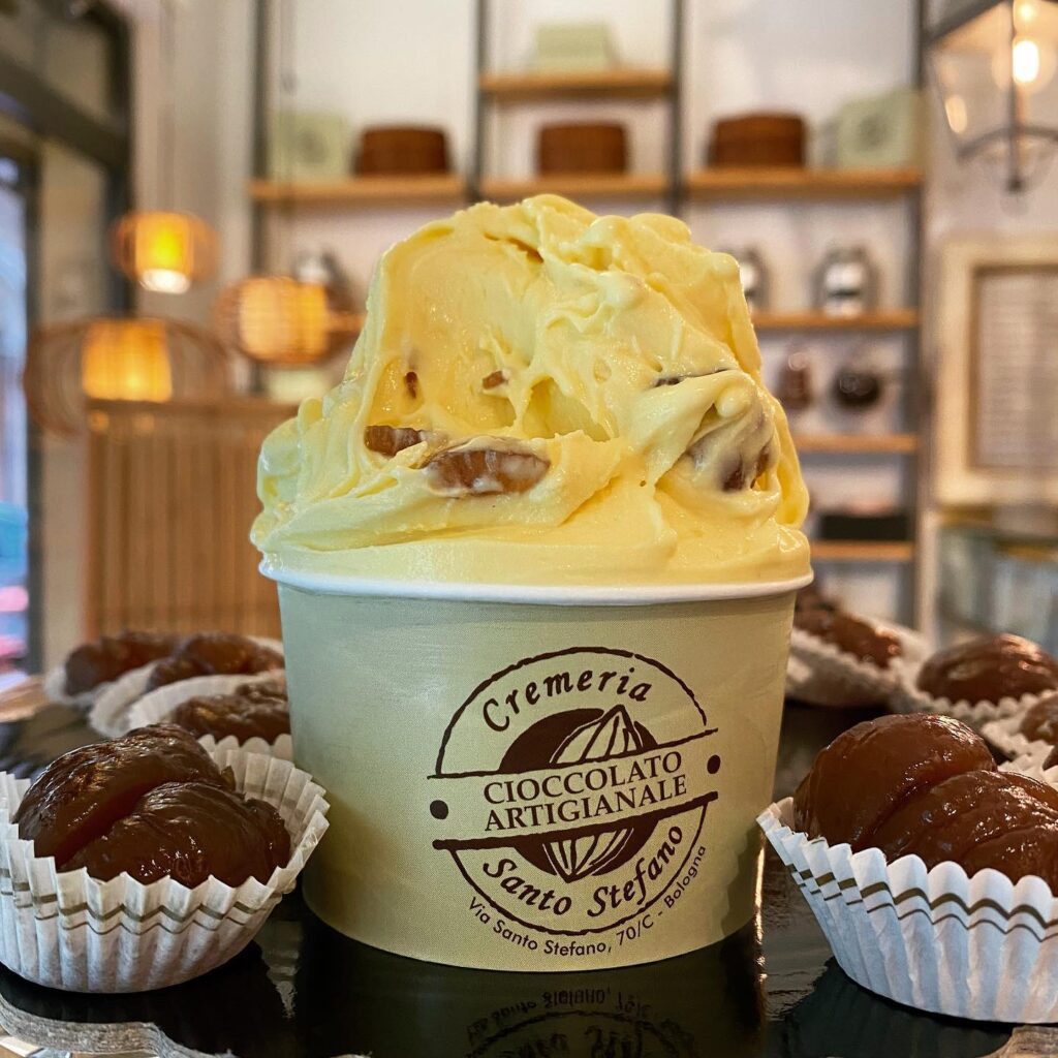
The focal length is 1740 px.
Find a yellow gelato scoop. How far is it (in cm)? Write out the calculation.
Pixel: (543, 414)
Edge pixels: (265, 444), (773, 398)
Size in the image = √((773 − 265)² + (444 − 398)²) = 510 px
True size ≈ 8.6 cm
Depth = focal length × true size / size in the image = 1740 × 8.6 / 510 = 29.3 cm
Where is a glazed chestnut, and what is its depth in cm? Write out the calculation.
Pixel: (149, 813)
Edge pixels: (27, 792), (289, 839)
Size in the image = √((289 − 27)² + (839 − 792)²) = 266 px
True size ≈ 4.2 cm
Depth = focal length × true size / size in the image = 1740 × 4.2 / 266 = 27.5 cm
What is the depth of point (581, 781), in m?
0.281
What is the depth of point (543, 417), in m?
0.303
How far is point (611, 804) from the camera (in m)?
0.282
